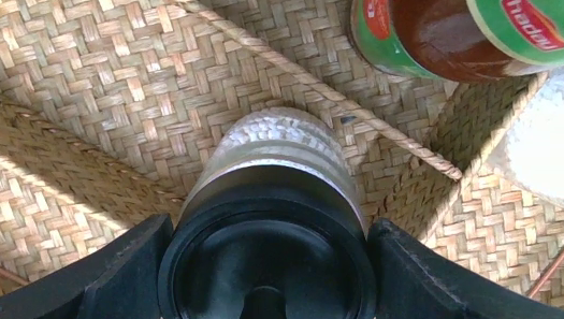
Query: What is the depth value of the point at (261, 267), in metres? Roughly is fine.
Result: 0.12 metres
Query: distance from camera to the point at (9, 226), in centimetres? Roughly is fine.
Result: 24 centimetres
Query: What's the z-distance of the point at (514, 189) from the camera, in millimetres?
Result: 244 millimetres
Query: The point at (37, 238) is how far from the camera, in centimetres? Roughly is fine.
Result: 24 centimetres
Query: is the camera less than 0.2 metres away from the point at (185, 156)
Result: No
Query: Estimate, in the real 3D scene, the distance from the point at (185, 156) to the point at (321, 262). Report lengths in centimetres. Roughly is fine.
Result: 14 centimetres
